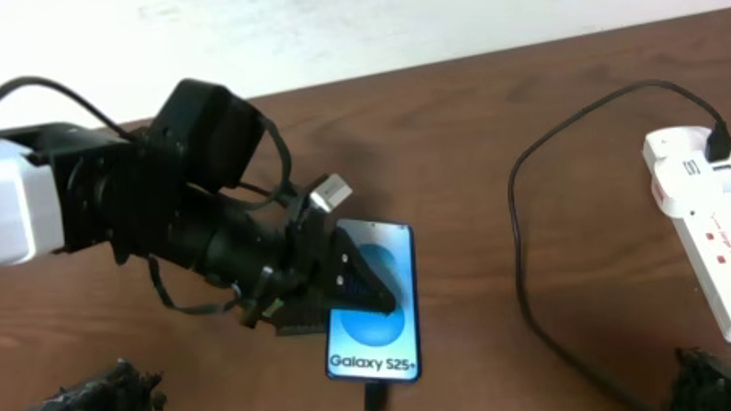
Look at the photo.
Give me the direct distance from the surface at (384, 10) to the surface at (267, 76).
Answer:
About 17.9 centimeters.
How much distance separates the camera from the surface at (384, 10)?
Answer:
About 62.0 centimeters.
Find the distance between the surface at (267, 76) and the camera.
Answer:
About 69.7 centimeters.
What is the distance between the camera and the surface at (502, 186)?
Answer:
About 51.4 centimeters.
